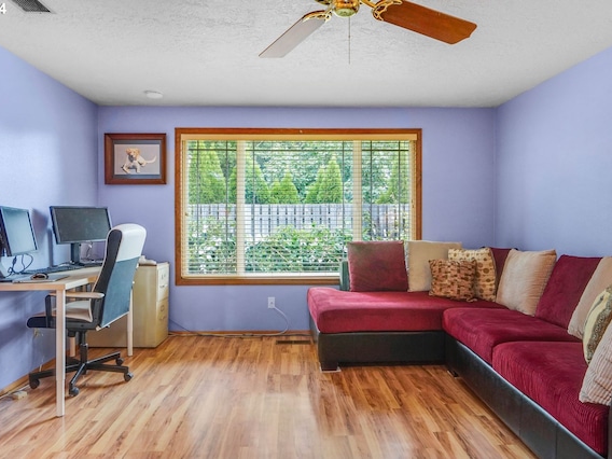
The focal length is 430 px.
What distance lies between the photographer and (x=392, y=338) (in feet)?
11.5

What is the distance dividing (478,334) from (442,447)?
852 millimetres

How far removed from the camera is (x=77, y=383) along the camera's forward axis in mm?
3196

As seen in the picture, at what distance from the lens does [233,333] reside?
15.1 feet

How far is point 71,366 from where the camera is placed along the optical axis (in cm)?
316

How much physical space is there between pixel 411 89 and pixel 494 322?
88.9 inches

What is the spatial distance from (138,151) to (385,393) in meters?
3.43

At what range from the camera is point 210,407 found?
2.77 meters

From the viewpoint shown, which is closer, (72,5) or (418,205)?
(72,5)

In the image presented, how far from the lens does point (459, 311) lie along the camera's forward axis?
338cm

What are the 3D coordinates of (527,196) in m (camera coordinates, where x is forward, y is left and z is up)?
(4.11, -2.10, 0.31)

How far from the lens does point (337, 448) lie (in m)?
2.24

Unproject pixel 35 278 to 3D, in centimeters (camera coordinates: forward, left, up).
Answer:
(278, 175, -32)

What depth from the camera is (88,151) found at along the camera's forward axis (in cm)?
436

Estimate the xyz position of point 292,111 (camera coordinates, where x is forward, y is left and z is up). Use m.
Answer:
(4.65, 0.15, 1.27)

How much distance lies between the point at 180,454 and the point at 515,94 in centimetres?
418

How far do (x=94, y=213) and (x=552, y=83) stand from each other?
13.9ft

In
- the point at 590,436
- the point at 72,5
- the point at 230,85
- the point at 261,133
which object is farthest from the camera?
the point at 261,133

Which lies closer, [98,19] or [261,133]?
[98,19]

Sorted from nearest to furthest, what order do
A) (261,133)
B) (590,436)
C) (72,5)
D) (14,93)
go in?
(590,436) < (72,5) < (14,93) < (261,133)

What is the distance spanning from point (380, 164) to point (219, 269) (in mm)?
2114

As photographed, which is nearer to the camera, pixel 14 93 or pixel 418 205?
pixel 14 93

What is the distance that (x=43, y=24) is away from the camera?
8.82ft
